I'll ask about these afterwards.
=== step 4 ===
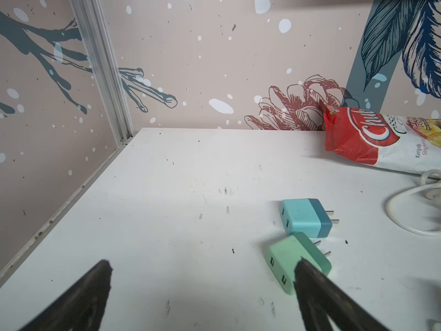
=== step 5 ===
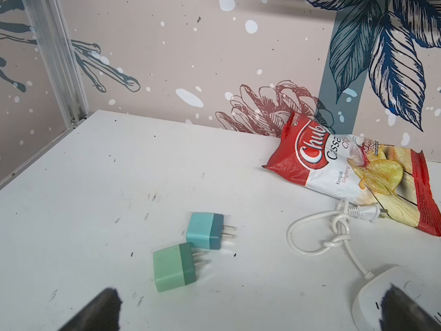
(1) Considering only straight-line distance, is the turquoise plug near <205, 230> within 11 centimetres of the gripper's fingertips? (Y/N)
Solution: N
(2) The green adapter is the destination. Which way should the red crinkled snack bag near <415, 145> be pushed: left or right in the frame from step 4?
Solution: left
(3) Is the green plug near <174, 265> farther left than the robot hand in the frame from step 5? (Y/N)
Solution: Y
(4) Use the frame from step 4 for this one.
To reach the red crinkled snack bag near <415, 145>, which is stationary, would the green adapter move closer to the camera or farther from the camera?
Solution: farther
